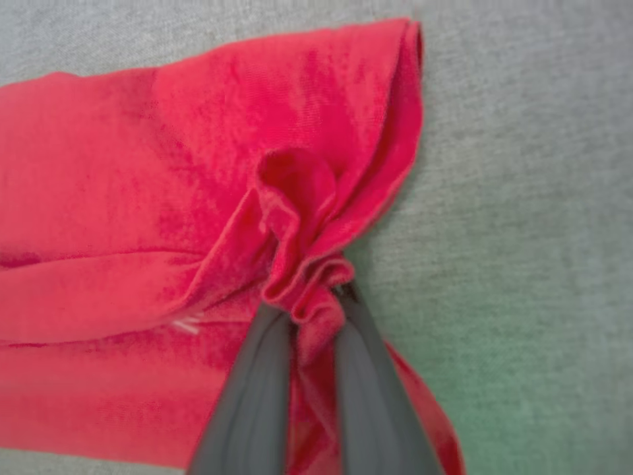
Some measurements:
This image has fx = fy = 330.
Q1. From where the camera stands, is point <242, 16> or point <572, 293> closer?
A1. I'd say point <572, 293>.

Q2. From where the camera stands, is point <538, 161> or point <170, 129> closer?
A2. I'd say point <538, 161>.

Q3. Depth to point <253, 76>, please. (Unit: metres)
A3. Somewhere near 0.101 m.

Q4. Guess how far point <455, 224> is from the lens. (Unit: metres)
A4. Its depth is about 0.091 m.

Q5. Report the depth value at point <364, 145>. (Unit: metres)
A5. Roughly 0.095 m.

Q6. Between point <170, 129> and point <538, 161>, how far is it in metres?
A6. They're about 0.115 m apart.

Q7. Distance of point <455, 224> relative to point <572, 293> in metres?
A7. Somewhere around 0.034 m.

